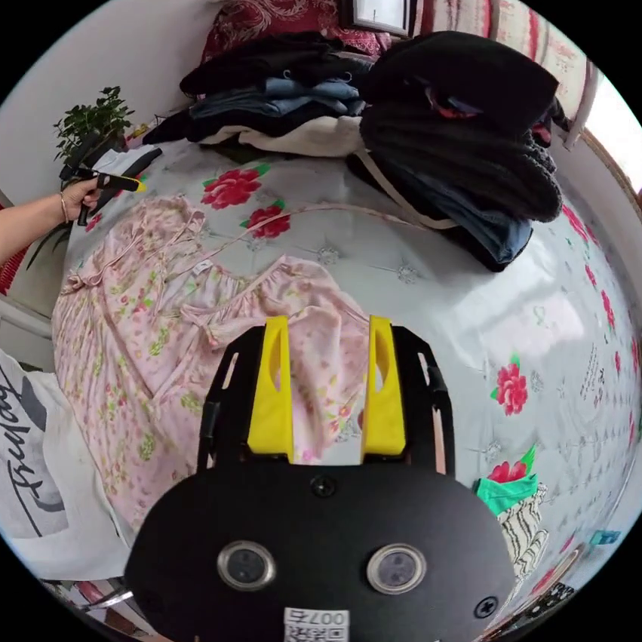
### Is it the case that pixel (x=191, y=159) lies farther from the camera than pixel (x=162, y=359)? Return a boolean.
true

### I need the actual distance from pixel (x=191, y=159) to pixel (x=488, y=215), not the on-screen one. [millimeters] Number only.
721

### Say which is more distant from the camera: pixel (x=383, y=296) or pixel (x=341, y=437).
pixel (x=383, y=296)

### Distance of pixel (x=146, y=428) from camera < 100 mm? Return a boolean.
false

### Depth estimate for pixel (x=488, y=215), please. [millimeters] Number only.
226

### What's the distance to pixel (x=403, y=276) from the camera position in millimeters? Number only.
291

